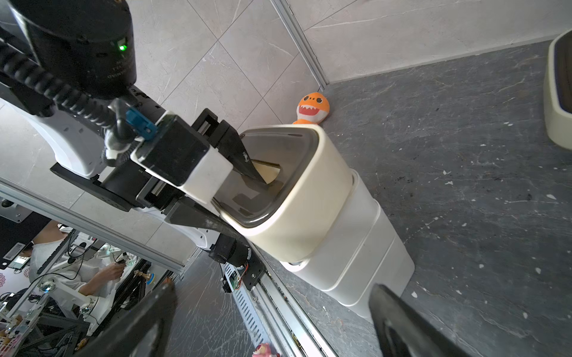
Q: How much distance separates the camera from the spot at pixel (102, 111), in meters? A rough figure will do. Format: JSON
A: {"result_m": 0.11}
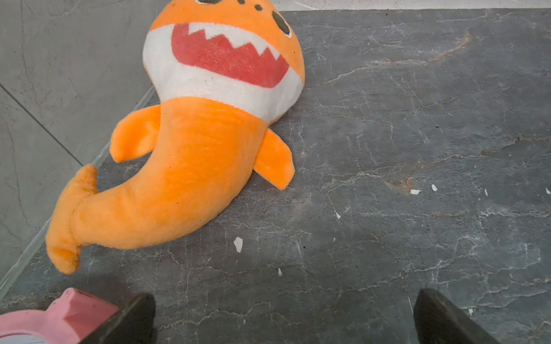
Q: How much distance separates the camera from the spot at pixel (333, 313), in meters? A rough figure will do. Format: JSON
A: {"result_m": 0.15}
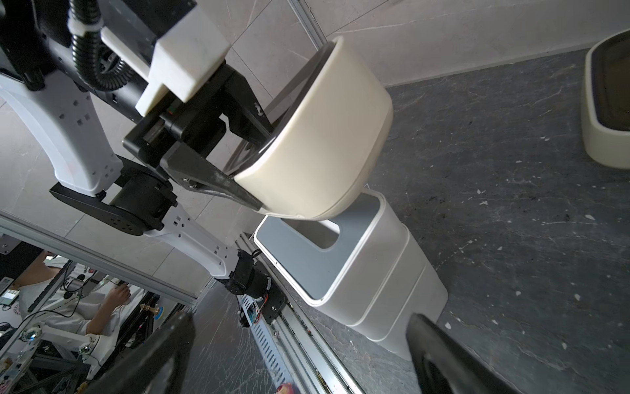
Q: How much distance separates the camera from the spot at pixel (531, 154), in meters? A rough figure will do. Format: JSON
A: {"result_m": 0.37}
